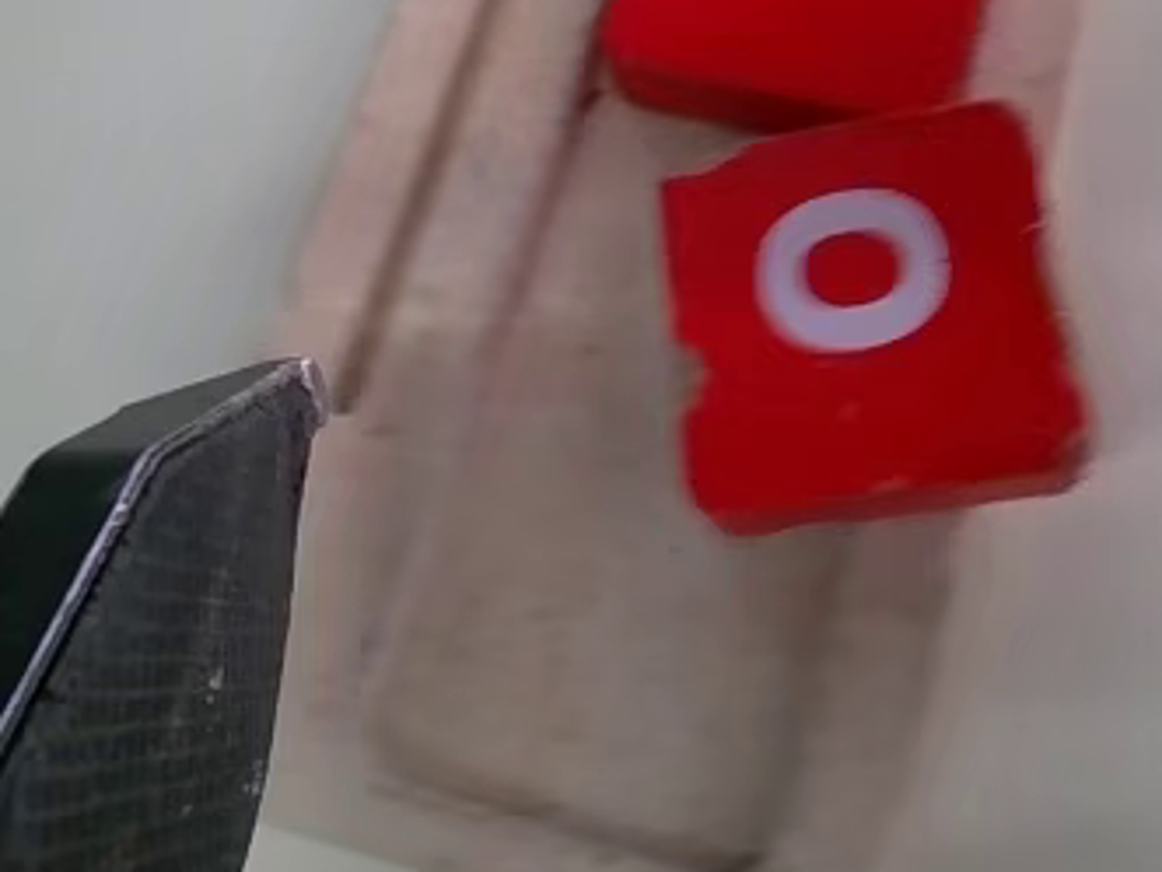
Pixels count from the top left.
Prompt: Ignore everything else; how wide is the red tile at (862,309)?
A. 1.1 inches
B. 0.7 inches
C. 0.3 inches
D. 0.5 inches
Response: A

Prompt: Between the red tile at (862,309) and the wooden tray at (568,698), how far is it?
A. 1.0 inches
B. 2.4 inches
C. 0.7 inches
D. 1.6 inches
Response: D

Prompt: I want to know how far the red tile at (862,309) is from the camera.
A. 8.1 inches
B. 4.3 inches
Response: B

